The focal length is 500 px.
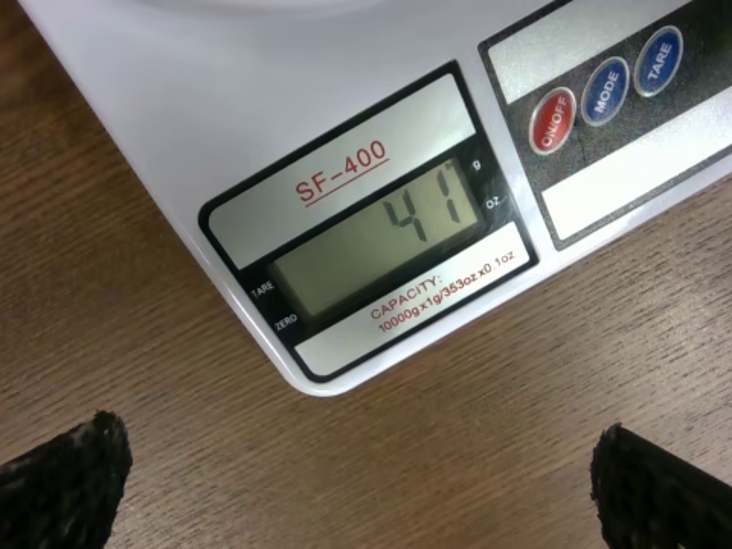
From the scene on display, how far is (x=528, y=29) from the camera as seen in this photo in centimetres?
11.0

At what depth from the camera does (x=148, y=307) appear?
138 mm

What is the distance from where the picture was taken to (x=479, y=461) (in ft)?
0.534

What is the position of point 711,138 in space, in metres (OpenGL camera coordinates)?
(0.089, 0.035, -0.126)

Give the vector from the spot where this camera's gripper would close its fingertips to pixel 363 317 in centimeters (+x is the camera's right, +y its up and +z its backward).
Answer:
(0.0, 2.3, -3.2)

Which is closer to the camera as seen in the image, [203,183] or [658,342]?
[203,183]

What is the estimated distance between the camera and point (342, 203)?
11.6cm

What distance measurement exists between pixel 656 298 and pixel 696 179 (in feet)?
0.135

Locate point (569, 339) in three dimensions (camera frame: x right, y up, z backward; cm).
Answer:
(6.4, -2.0, -15.5)

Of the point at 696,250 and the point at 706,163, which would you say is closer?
the point at 706,163

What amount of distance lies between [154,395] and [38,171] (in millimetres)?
68

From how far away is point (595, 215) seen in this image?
0.129 m

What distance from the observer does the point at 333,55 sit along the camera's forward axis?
10.6 centimetres

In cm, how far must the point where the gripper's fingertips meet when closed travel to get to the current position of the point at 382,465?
7.0

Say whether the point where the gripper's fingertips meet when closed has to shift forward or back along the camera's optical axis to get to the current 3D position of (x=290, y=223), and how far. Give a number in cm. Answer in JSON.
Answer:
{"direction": "forward", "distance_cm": 2.1}

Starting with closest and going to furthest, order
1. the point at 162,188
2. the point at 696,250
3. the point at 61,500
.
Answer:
the point at 61,500 → the point at 162,188 → the point at 696,250

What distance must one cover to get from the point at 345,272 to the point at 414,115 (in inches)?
1.59

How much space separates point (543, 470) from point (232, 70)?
0.504 feet

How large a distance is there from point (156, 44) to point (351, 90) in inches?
1.61

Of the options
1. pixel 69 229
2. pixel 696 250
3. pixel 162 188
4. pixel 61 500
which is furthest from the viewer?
pixel 696 250

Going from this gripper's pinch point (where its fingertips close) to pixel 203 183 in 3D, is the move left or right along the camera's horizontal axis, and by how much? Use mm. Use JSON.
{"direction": "left", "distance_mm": 36}

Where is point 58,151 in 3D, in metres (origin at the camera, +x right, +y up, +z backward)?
(-0.078, 0.031, -0.126)

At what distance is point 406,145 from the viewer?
114 mm

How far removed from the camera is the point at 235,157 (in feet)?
0.357

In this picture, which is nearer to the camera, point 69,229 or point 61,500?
point 61,500

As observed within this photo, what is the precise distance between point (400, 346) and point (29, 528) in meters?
0.086

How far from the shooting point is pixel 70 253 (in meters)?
0.133
